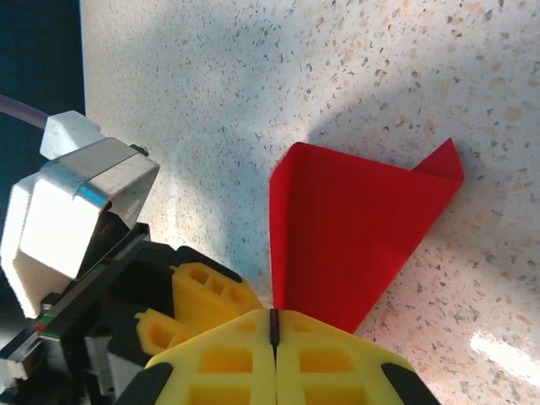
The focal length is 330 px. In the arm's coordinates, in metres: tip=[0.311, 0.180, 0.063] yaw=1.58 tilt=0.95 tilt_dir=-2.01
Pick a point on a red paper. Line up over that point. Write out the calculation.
Red paper: pixel (351, 217)
Where the gripper would land: (385, 286)
Gap right in the image ≈ -0.013 m
Gap up in the image ≈ 0.026 m
Image right, in the arm's axes = (cos(yaw), sin(yaw)) = (cos(1.58), sin(1.58)) = (-0.009, 1.000)
Image up, in the arm's axes = (-sin(yaw), cos(yaw)) = (-1.000, -0.009)
Move = gap right * image right + gap up * image up = -0.013 * (-0.009, 1.000) + 0.026 * (-1.000, -0.009) = (-0.026, -0.013) m
Target = tip + move = (0.311, 0.180) + (-0.026, -0.013) = (0.285, 0.167) m
Distance to move = sqrt((-0.026)^2 + (-0.013)^2) = 0.029 m
Lined up to begin with (within 0.02 m)? 0.029 >= 0.02, so no
